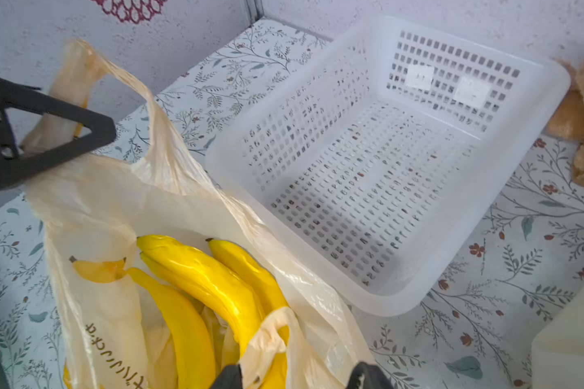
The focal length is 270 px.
Q1. Would the NumPy slice img[:, :img.shape[1] // 2] include the part of the plastic bag at pixel (102, 202)?
A1. yes

Q2. To put the yellow banana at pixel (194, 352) dead centre, is aiming the camera a bit more to the right the correct fix?
A2. no

